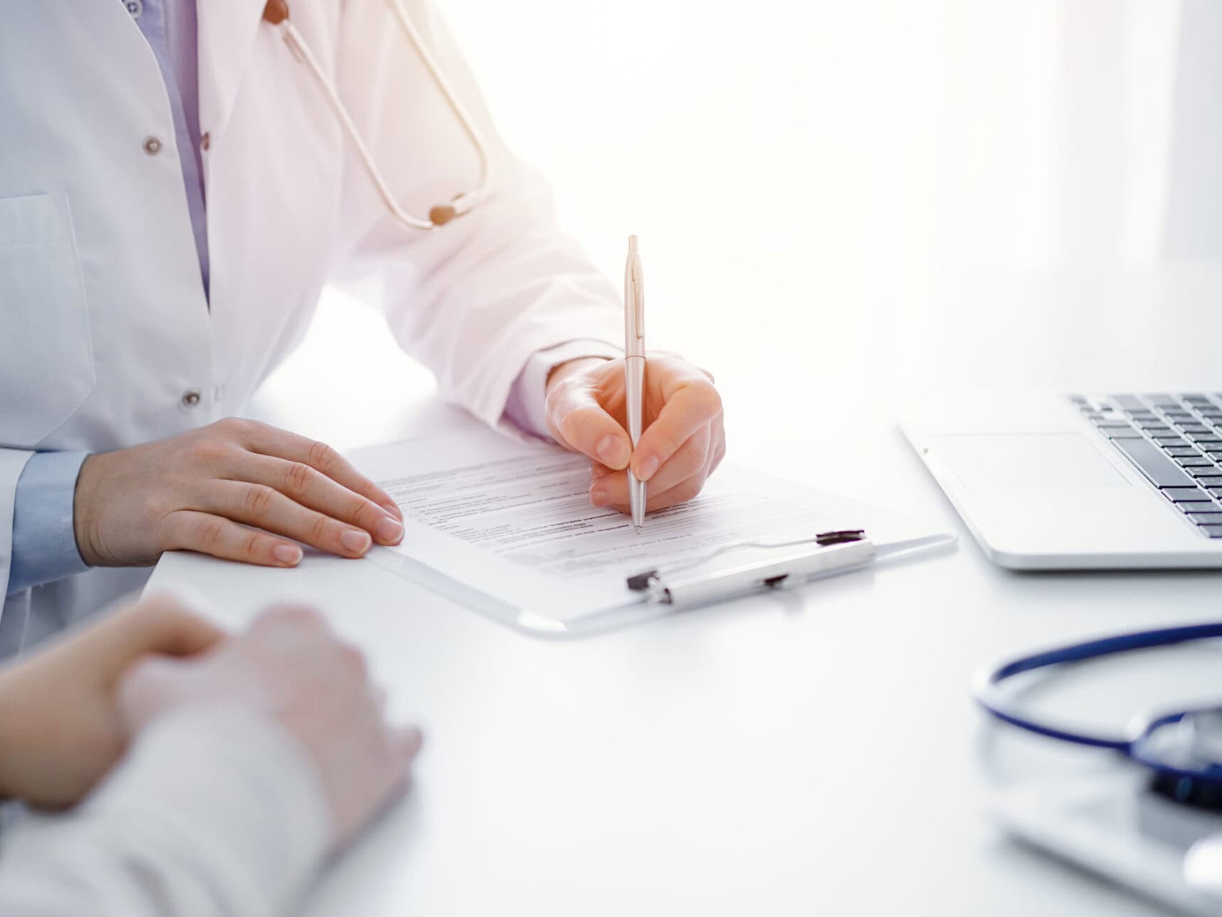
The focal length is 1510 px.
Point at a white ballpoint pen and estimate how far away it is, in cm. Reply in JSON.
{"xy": [632, 368], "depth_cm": 72.6}
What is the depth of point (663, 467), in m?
0.708
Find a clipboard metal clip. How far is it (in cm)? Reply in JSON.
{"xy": [758, 572], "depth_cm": 61.8}
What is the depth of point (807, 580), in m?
0.631
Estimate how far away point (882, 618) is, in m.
0.600
